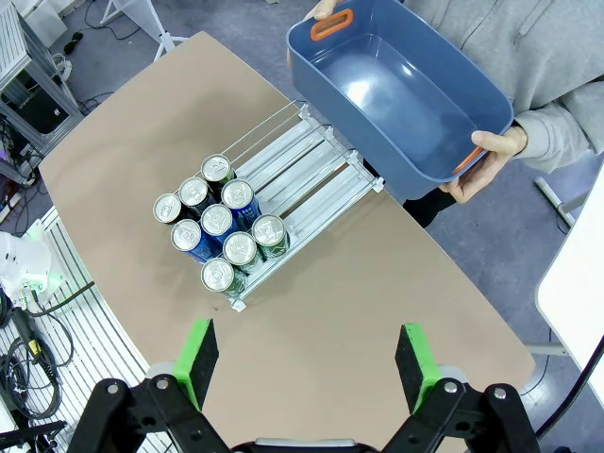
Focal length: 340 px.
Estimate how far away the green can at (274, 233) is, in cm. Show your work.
True size ≈ 4.9 cm
Edges: (256, 243), (285, 228)
Size in the image = √((285 - 256)² + (243 - 228)²) = 33 px
Depth = focal length · true size / size in the image = 340 · 4.9 / 33 = 50.5 cm
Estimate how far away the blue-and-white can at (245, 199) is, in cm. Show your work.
True size ≈ 4.5 cm
Edges: (232, 211), (253, 193)
Size in the image = √((253 - 232)² + (211 - 193)²) = 28 px
Depth = focal length · true size / size in the image = 340 · 4.5 / 28 = 54.6 cm
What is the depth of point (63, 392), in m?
0.696
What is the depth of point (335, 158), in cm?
69.1
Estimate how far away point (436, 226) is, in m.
1.620
